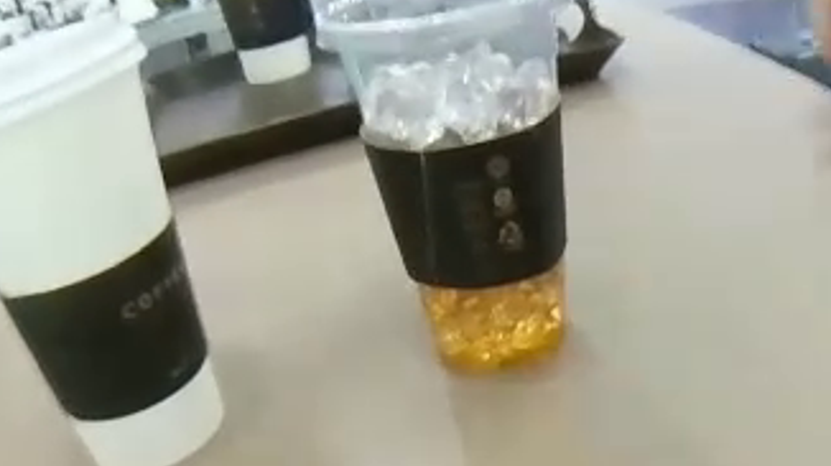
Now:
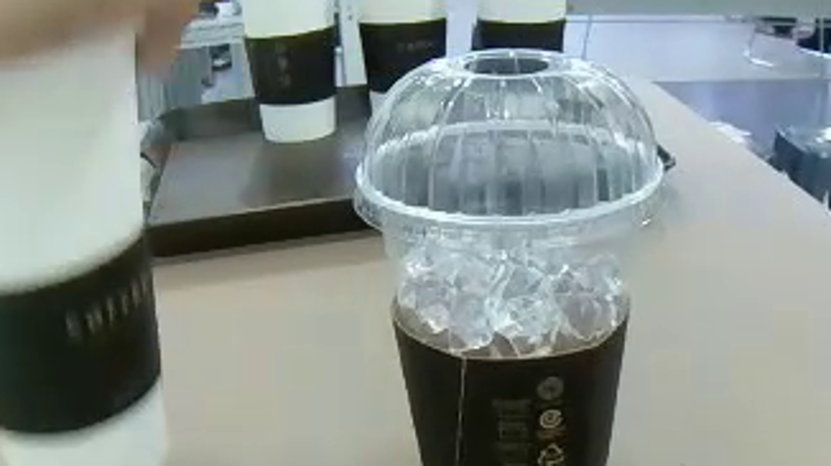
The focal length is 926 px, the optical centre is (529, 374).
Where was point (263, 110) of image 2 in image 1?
[243, 57]
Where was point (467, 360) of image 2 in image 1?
[425, 154]
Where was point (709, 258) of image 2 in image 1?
[664, 114]
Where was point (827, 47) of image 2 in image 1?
out of view
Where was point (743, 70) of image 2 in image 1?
out of view
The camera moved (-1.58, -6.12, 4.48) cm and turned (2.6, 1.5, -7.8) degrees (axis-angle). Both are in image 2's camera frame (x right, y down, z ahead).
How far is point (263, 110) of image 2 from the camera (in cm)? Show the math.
Same point in image 1: (243, 57)
Lens distortion: too large to triangulate
Depth by eye ≈ 72.7 cm
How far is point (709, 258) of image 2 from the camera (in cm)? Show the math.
Same point in image 1: (664, 114)
Lens distortion: too large to triangulate
Depth by eye ≈ 55.6 cm
